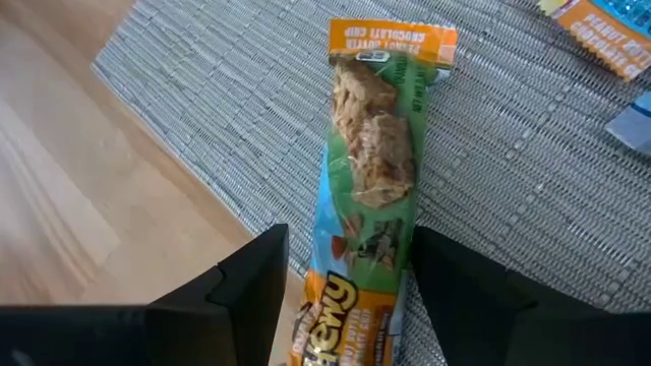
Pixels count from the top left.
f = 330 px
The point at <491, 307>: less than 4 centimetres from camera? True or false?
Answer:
false
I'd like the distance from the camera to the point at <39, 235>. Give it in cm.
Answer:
16.2
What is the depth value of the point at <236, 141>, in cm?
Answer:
13.8
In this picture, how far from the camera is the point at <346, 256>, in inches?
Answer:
3.6
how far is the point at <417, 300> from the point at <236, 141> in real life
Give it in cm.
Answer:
9.3
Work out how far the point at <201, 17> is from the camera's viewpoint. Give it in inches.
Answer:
6.2
